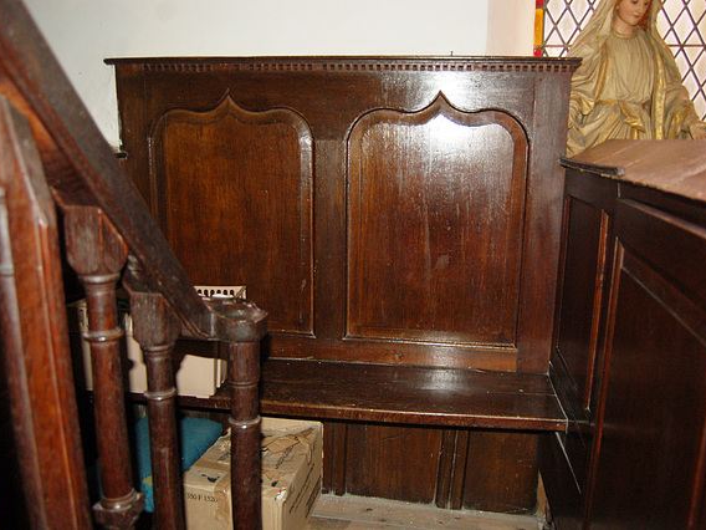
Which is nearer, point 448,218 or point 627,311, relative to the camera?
point 627,311

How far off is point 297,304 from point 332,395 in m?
0.39

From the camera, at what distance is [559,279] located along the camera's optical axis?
182 cm

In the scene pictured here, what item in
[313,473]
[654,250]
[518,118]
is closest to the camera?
[654,250]

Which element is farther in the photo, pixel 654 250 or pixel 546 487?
pixel 546 487

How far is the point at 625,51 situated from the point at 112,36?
1827 mm

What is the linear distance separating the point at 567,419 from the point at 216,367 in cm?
108

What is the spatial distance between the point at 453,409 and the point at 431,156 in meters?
0.81

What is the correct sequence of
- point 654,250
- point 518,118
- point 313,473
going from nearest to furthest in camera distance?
point 654,250 < point 518,118 < point 313,473

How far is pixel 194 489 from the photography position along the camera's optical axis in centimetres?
176

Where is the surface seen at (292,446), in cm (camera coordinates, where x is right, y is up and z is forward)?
(-21, -65, 201)

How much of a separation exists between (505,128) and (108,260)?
4.62 feet

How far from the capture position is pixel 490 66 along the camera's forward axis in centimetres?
174

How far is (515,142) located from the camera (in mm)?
1797

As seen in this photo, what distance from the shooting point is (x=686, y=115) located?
6.32 ft

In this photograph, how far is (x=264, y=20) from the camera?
1.93 meters

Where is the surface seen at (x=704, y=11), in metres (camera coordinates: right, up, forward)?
(1.70, 1.23, 2.68)

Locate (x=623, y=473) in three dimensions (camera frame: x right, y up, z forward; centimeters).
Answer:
(51, -39, 105)

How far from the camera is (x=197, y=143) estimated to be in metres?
1.97

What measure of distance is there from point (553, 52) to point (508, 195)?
4.02 ft

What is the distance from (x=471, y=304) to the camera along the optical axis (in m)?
1.92

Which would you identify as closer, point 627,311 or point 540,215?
point 627,311

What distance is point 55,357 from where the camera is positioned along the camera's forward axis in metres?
0.59
